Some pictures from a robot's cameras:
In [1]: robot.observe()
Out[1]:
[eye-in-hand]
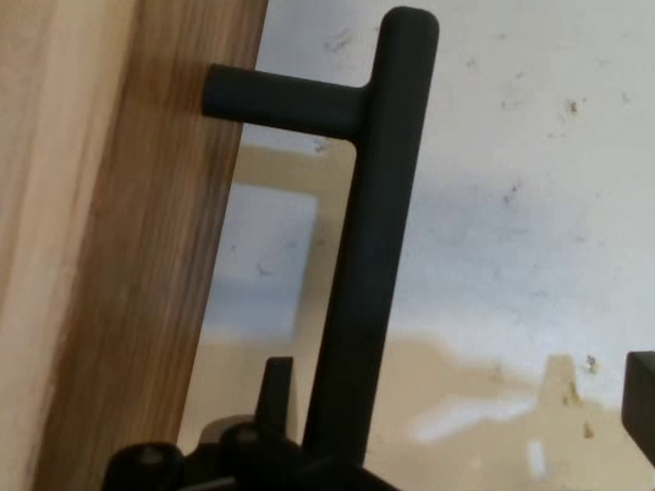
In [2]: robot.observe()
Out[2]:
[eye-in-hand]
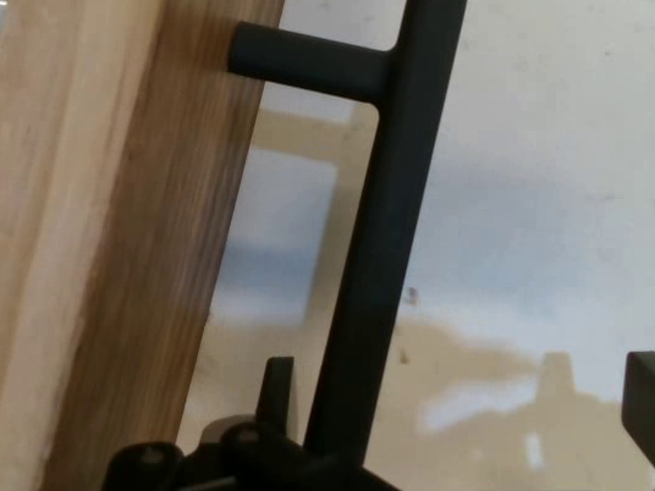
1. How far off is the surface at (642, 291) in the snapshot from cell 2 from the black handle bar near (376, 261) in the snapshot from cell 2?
about 0.122m
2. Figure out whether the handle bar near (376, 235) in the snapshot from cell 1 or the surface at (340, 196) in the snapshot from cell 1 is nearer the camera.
the handle bar near (376, 235) in the snapshot from cell 1
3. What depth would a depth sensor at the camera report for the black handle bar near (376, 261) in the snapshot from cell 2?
about 0.164m
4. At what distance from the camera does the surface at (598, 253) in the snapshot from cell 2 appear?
about 0.246m
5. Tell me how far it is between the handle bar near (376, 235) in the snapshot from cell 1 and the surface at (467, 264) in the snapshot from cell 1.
about 0.081m
